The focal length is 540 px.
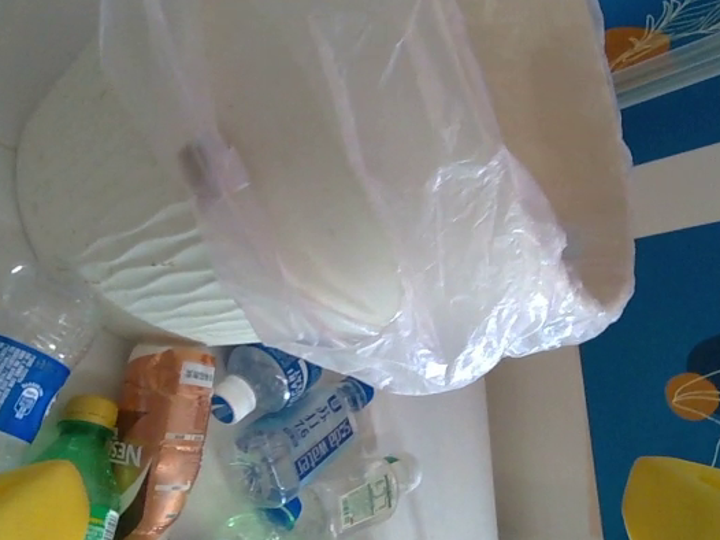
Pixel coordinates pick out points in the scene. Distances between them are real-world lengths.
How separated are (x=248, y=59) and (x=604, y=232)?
23.8cm

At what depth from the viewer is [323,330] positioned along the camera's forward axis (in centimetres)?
20.0

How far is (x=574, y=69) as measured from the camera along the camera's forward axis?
0.356m

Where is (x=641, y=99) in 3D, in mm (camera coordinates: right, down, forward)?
(422, -255, 823)

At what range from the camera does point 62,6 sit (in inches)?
14.95

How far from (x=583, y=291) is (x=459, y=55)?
102 mm

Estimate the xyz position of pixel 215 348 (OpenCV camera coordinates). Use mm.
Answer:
(-112, 61, 411)

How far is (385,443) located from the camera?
0.581m

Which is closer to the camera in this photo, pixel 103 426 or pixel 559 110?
pixel 103 426

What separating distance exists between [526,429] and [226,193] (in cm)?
75.3

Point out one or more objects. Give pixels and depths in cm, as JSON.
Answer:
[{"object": "thin plastic liner", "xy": [453, 261], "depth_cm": 16.8}]

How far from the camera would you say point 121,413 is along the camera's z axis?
32.3 centimetres

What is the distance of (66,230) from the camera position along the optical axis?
0.966 ft

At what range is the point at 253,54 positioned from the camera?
0.157 m

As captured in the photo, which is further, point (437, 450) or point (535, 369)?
point (535, 369)

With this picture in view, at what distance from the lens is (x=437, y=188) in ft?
0.506

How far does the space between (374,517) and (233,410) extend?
16.9 cm

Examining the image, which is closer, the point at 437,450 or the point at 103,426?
the point at 103,426
